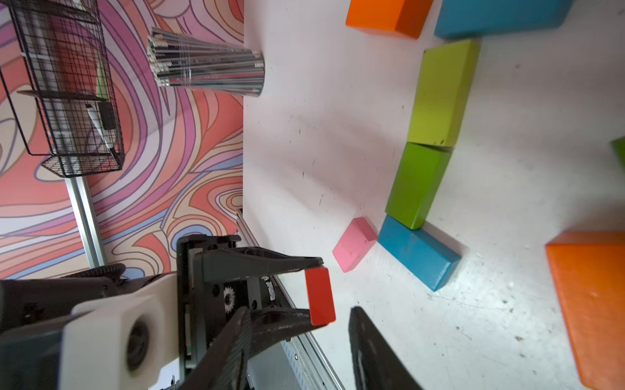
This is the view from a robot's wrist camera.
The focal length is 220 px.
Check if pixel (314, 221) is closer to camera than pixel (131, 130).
yes

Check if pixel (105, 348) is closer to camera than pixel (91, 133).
yes

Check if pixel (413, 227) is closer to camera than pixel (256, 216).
yes

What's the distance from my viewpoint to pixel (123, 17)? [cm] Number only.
45.4

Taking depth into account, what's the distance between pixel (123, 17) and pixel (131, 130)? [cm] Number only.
21.7

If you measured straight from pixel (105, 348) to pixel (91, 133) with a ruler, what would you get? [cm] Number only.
55.2

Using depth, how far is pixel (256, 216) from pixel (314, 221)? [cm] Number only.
26.9

